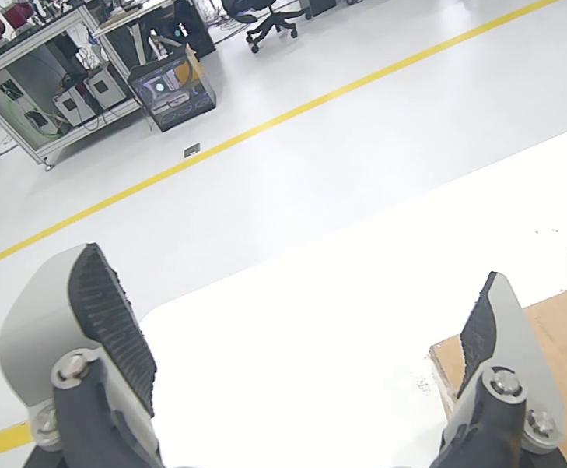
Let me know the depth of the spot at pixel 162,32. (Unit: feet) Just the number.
10.2
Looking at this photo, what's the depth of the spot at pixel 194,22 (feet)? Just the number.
11.9
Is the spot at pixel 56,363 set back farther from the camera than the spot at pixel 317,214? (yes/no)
no
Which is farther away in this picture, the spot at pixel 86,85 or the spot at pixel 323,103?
spot at pixel 86,85
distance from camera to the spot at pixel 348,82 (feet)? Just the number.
7.5
